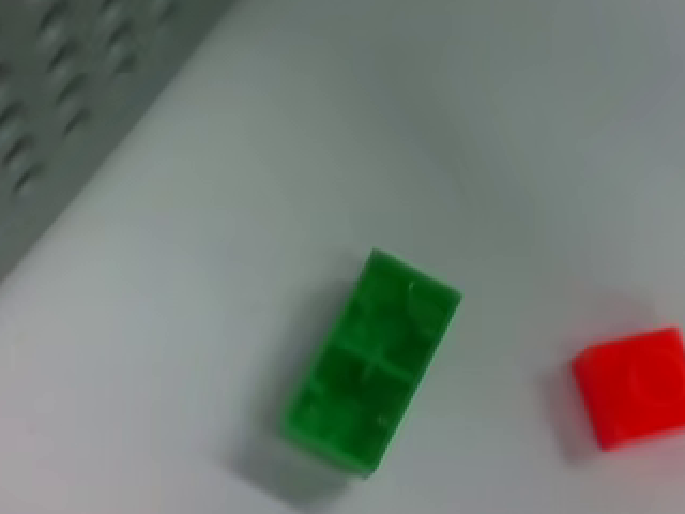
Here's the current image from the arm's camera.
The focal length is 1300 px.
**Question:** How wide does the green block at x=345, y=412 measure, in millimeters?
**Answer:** 15 millimeters

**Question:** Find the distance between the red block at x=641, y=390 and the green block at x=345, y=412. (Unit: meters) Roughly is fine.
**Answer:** 0.05 meters

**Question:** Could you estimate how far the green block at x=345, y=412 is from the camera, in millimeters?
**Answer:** 197 millimeters

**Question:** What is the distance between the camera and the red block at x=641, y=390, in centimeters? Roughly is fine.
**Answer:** 20 centimeters

